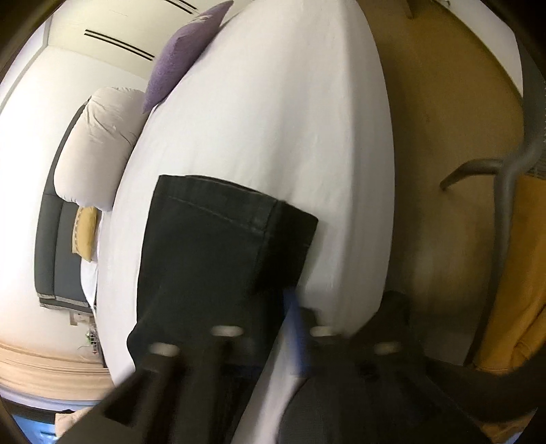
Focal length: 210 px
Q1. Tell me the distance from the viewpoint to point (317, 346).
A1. 7.2 centimetres

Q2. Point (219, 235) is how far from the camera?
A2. 13.6 centimetres

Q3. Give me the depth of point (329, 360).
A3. 6.3 centimetres

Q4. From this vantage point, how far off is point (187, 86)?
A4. 39.1 centimetres

